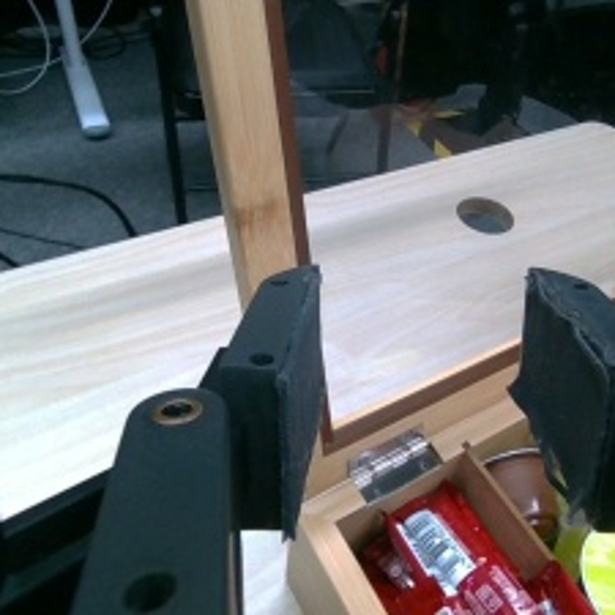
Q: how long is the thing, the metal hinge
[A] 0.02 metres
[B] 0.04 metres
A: [B] 0.04 metres
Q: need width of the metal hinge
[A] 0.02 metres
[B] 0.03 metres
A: [A] 0.02 metres
